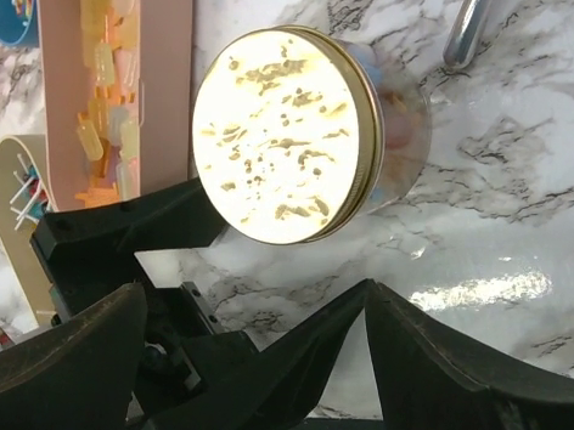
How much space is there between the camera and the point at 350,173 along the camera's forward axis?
16.5 centimetres

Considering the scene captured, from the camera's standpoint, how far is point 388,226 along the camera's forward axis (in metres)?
0.234

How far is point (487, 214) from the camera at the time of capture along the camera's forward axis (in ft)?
0.678

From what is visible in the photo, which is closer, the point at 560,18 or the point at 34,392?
the point at 34,392

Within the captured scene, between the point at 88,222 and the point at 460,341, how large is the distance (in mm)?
191

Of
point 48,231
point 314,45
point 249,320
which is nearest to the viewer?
point 314,45

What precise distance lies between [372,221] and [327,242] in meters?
0.029

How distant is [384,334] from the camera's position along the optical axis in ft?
0.405

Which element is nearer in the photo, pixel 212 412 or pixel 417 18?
pixel 212 412

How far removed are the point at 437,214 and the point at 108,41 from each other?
0.239 metres

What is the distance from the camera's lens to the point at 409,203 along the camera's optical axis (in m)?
0.226

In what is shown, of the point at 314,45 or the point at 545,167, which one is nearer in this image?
the point at 314,45

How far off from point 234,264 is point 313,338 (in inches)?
3.97

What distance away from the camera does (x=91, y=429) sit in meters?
0.103

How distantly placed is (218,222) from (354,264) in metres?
0.085

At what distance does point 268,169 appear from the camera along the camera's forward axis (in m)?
0.187

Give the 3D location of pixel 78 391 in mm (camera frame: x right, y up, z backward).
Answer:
(-43, -37, -96)

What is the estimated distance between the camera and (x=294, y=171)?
18.0 cm

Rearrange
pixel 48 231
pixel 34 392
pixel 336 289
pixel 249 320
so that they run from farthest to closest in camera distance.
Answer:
pixel 249 320, pixel 336 289, pixel 48 231, pixel 34 392

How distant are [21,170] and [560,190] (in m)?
0.389

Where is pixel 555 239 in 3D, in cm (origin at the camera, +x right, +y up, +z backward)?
(10.8, -1.0, -19.3)

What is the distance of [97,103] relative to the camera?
1.084ft

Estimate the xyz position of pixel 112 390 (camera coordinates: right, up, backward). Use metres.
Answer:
(-0.044, -0.044, -0.117)
